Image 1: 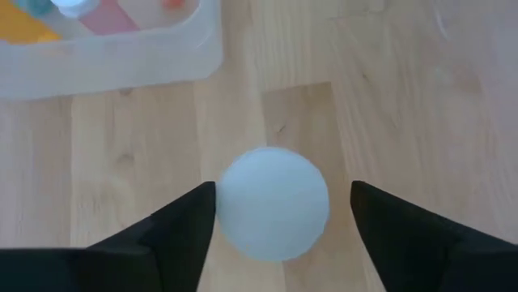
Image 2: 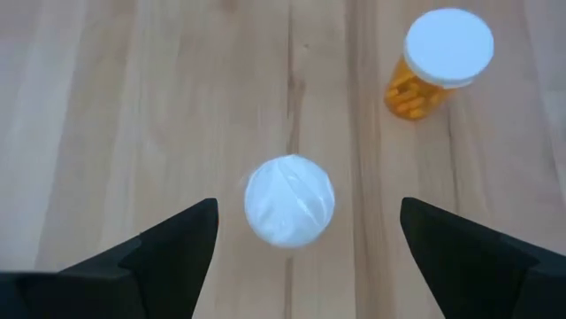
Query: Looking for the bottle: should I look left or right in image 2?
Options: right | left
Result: right
